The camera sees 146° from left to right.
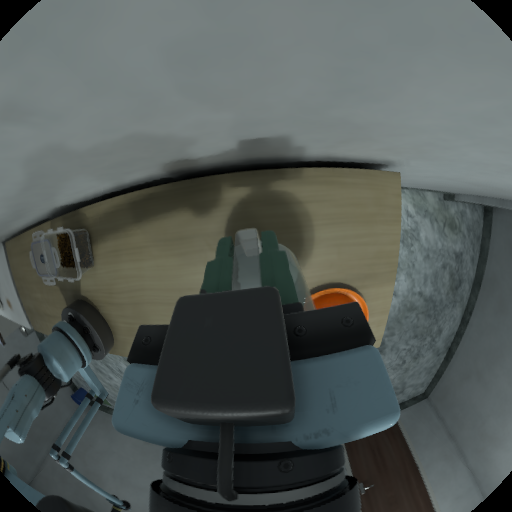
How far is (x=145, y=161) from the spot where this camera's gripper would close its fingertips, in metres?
0.15

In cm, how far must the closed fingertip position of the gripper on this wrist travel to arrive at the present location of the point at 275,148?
13.5

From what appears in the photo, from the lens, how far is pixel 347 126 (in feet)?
0.43

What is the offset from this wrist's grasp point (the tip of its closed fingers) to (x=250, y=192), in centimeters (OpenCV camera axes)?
(-0.3, -8.8, 13.0)

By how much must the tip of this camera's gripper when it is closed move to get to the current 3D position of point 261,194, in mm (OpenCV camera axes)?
(13, -85, 130)

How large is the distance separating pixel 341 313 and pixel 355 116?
0.439ft

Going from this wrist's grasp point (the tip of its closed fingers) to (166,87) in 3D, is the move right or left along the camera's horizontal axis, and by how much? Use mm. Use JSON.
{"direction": "left", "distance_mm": 35}

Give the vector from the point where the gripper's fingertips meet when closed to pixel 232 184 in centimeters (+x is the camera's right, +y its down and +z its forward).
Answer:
(-2.9, -10.0, 12.7)

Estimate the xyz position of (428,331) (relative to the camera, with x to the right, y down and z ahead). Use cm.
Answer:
(171.2, 74.9, 138.0)

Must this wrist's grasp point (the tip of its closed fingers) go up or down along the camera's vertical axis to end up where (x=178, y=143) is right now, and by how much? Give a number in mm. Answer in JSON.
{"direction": "up", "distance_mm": 94}

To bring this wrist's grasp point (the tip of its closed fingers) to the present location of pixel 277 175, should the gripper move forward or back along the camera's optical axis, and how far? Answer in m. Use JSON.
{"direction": "forward", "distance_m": 0.122}

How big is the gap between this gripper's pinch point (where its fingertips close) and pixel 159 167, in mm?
177

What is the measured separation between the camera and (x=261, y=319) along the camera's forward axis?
4.7 cm

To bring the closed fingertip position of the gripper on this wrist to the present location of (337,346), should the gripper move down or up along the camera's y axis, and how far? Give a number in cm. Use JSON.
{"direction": "down", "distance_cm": 3.5}

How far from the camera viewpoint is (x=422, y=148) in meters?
0.15

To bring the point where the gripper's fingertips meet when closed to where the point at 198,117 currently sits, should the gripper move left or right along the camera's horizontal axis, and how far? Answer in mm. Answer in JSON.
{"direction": "left", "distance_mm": 32}

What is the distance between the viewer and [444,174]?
0.938 ft

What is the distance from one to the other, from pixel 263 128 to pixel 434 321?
2.24m

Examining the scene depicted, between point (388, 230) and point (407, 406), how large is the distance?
312.9cm

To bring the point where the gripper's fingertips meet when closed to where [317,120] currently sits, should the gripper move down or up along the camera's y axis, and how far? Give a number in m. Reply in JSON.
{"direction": "up", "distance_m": 0.097}
